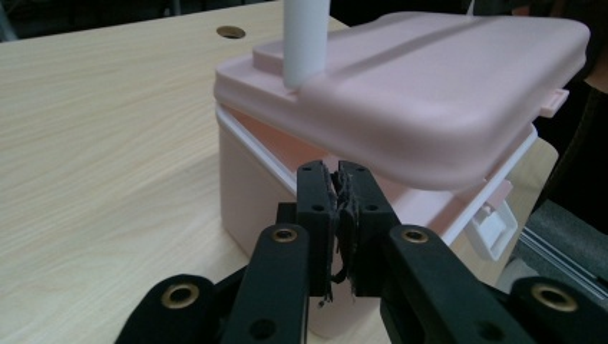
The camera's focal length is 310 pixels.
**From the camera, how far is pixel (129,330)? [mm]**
Looks like 50 millimeters.

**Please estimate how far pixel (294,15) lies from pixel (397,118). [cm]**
Straight line: 5.8 centimeters.

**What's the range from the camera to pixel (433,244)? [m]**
0.068 meters from the camera.

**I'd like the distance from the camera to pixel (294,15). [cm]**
It's 12.2 centimeters away.

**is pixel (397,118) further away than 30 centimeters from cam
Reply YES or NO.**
NO.

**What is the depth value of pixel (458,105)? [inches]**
Somewhere near 4.4 inches.

